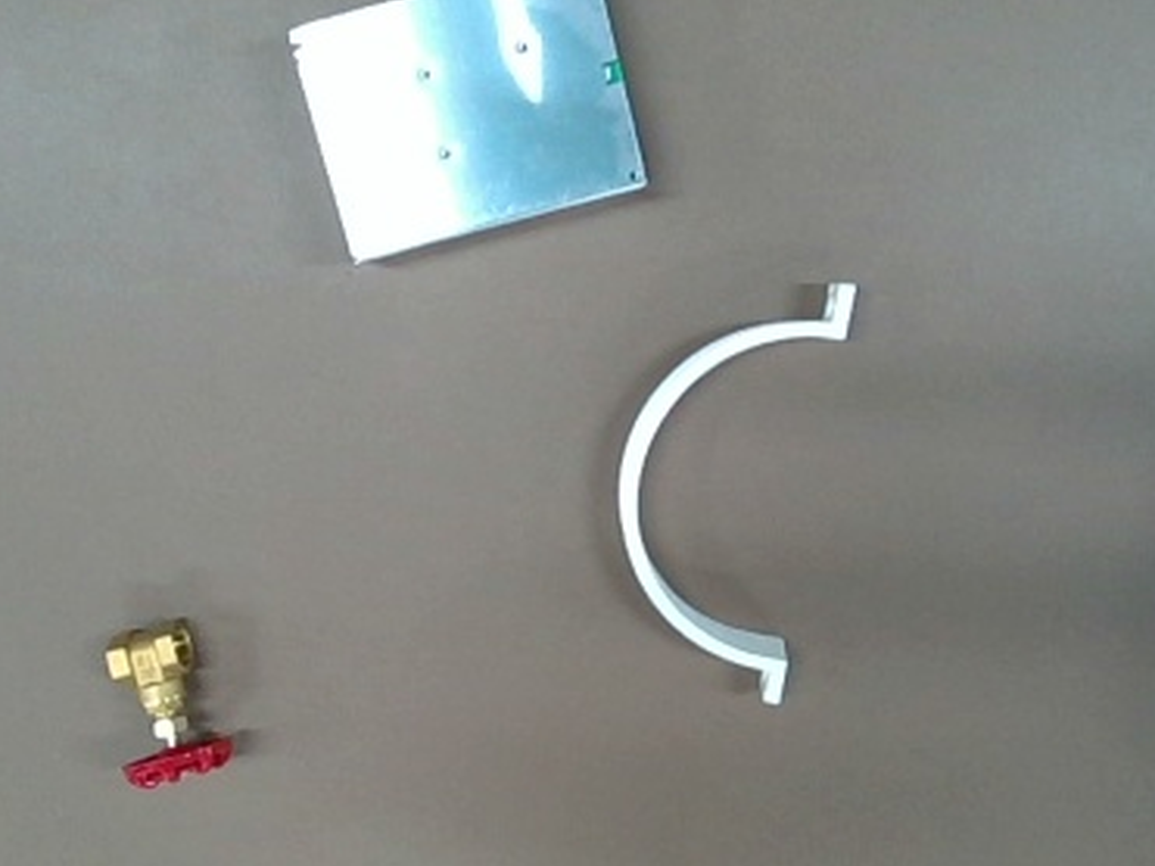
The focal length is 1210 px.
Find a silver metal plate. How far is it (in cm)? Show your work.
Position in the image: (468, 104)
Edges: (322, 145), (620, 66)
Size in the image = √((620 - 322)² + (145 - 66)²) = 308 px
Physical size ≈ 12.9 cm
Distance = focal length · physical size / size in the image = 1210 · 12.9 / 308 = 50.7 cm
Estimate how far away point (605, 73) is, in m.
0.503
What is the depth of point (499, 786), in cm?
61.3
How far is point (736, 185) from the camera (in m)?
0.549
